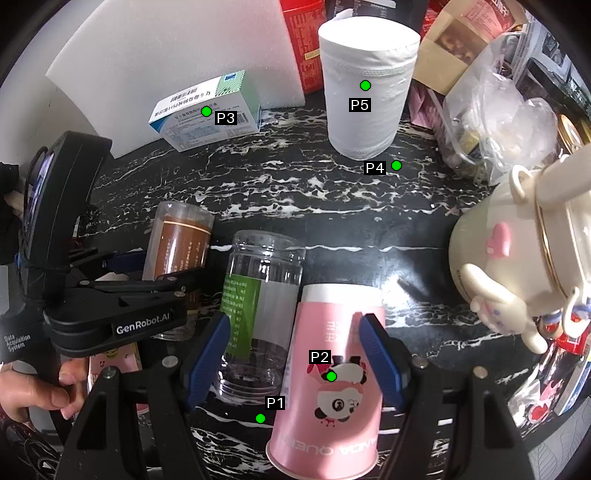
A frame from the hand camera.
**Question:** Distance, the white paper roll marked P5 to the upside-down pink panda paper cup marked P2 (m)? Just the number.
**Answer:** 0.189

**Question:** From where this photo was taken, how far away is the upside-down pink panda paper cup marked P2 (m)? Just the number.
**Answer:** 0.117

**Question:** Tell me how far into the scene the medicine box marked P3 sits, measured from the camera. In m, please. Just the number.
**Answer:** 0.193

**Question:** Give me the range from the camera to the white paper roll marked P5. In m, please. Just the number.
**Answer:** 0.117

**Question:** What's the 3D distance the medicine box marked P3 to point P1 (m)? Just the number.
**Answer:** 0.325

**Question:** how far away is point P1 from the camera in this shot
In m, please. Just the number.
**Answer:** 0.185

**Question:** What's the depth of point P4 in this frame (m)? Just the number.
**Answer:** 0.204

